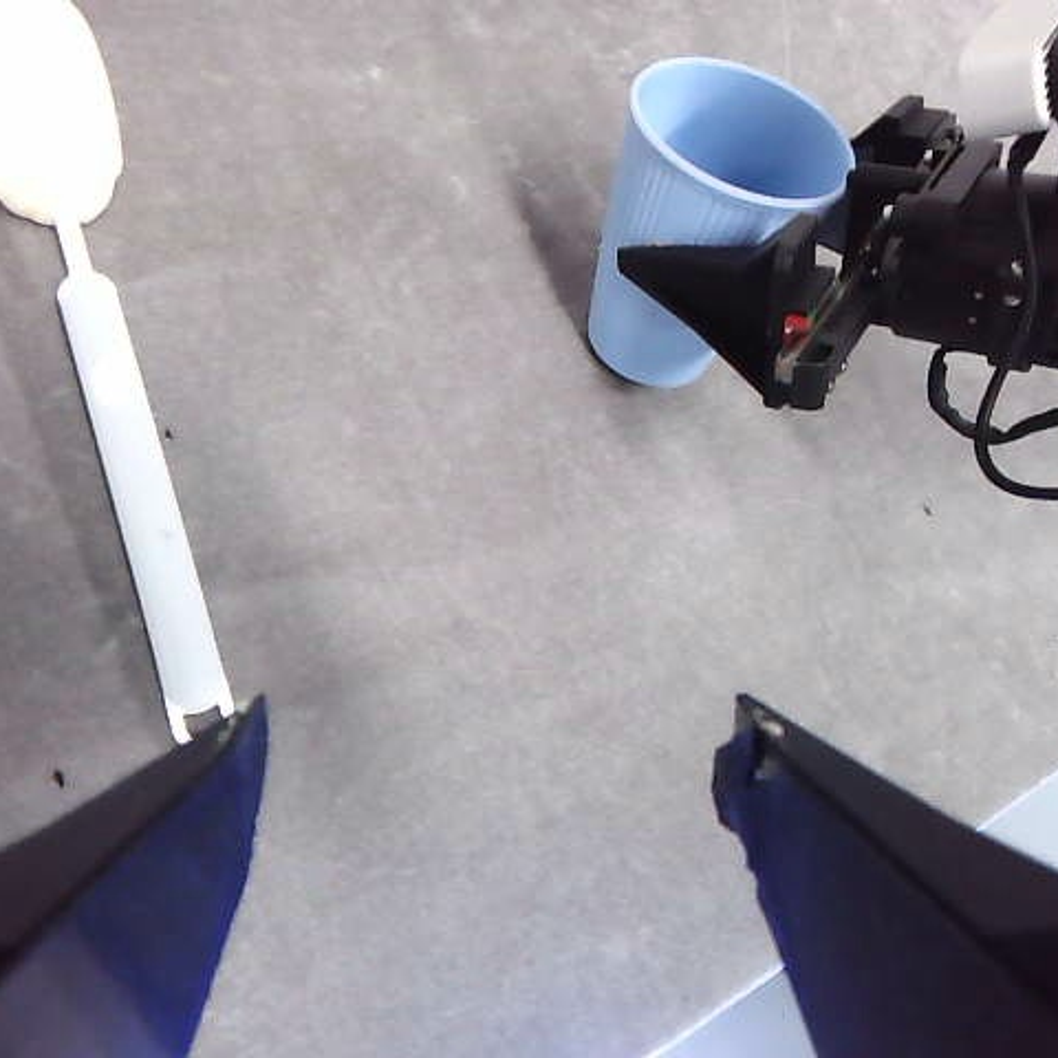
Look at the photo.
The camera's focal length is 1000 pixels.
How wide must the gripper open to fit around the brush handle?
Options: 1.9 cm | 3.0 cm
Answer: 1.9 cm
